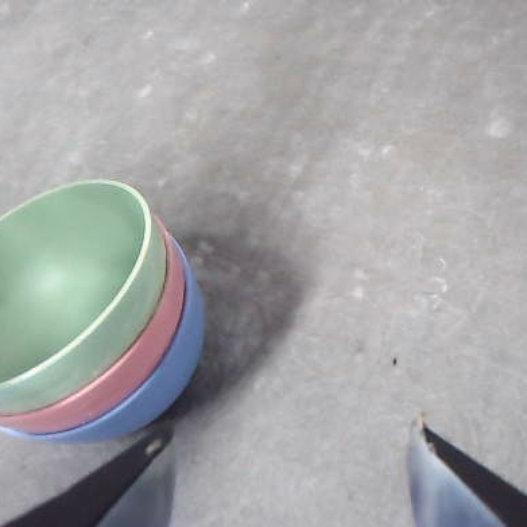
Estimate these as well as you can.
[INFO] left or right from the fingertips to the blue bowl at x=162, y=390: left
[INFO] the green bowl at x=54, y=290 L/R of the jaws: left
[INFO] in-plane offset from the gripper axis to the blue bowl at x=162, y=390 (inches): 3 to the left and 3 down
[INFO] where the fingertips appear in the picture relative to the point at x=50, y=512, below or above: above
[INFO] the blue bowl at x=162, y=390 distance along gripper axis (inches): 7
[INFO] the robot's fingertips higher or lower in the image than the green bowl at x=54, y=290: lower
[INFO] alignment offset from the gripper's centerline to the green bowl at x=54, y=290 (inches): 6 to the left and 2 down
